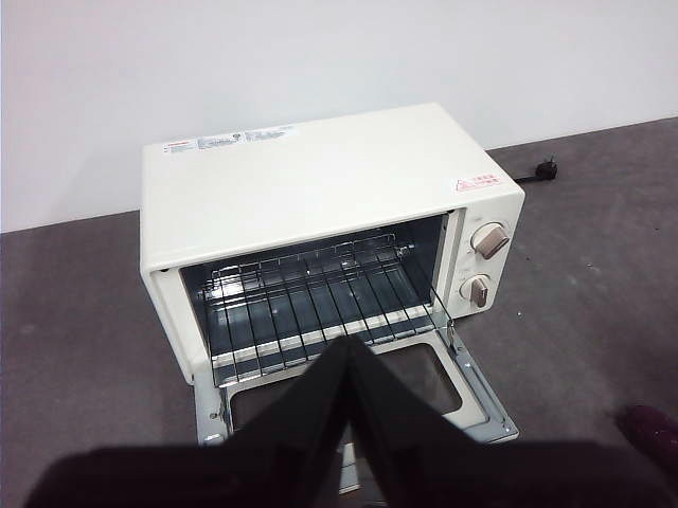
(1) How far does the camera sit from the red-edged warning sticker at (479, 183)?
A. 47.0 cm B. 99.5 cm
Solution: A
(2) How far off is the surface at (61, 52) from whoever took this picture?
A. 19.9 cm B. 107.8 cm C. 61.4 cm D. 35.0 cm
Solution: C
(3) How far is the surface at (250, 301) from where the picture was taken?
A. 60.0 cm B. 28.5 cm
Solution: A
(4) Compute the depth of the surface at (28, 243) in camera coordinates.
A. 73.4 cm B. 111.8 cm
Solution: A
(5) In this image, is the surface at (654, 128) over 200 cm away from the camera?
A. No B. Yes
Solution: A
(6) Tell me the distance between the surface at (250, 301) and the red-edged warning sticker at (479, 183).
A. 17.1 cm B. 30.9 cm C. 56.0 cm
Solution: B
